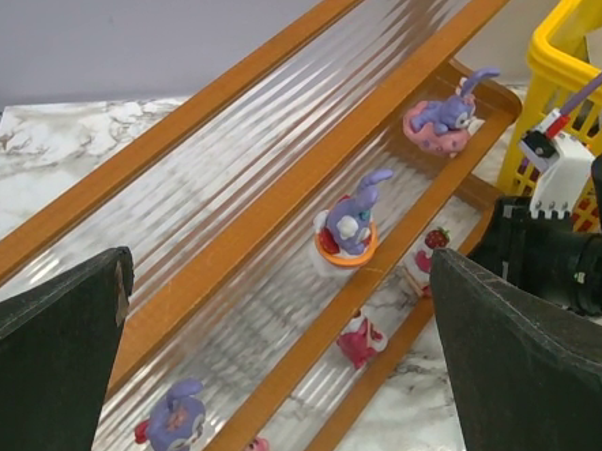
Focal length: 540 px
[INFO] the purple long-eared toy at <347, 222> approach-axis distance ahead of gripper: 0.138 m
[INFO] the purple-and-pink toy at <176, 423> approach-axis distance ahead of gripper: 0.015 m
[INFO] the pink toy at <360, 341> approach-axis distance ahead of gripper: 0.128 m
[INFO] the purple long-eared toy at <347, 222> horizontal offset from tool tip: Right 0.038 m
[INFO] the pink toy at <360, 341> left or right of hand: Right
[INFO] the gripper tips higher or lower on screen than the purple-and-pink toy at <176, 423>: Higher
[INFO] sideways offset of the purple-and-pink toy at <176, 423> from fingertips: Left 0.067 m
